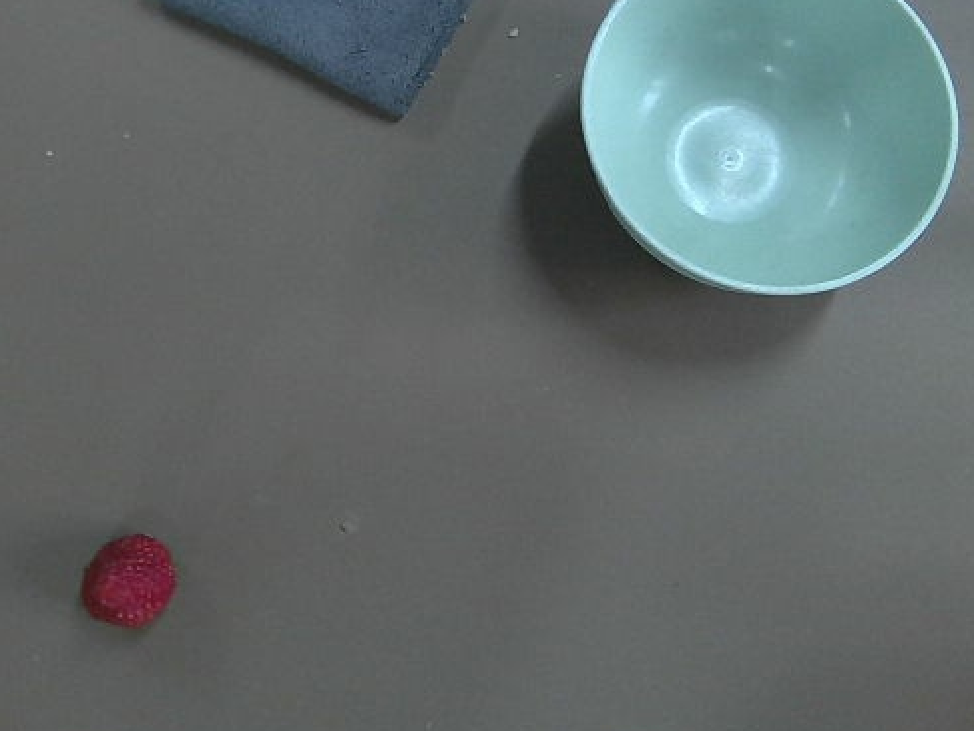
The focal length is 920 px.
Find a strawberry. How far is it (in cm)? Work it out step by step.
Location: (132, 580)
Endpoints: (86, 565), (175, 595)
Span in the image = sqrt((175 - 86)^2 + (595 - 565)^2) = 94 px
Physical span: about 3.2 cm
Distance = focal length * physical span / span in the image = 920 * 3.2 / 94 = 31.3 cm
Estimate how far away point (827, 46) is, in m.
0.360
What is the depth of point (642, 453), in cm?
35.7
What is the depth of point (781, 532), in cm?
35.2
